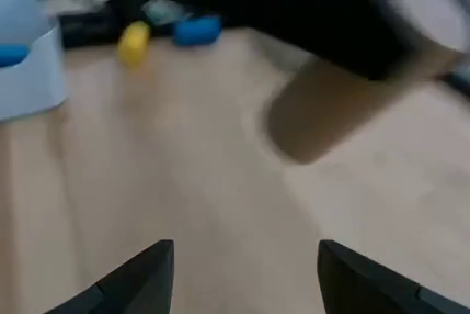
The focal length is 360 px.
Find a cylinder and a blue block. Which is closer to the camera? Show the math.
Cylinder: at (353, 97), depth: about 10.2 cm
Blue block: at (195, 32), depth: about 49.2 cm
Compare the depths: 10.2 < 49.2
Closer to the camera: cylinder
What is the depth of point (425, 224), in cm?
31.1
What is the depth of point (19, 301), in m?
0.24
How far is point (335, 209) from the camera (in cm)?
31.7
